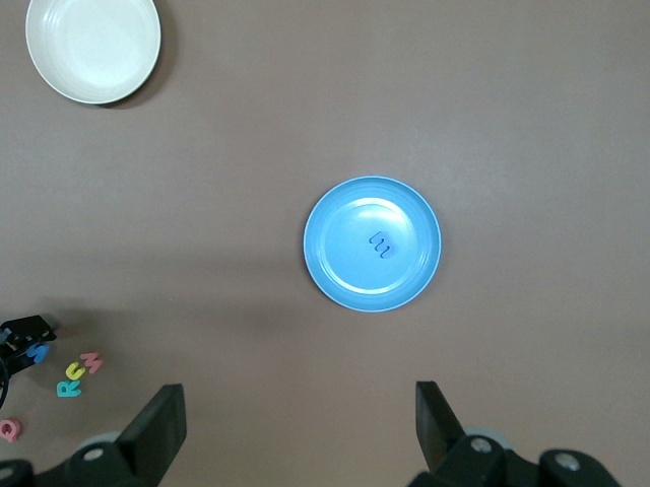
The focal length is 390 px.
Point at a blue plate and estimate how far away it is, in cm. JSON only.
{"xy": [371, 244], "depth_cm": 58.5}
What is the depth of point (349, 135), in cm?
57.9
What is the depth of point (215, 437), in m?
0.63
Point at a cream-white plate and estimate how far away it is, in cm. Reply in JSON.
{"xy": [93, 48], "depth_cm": 58.6}
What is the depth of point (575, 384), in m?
0.59
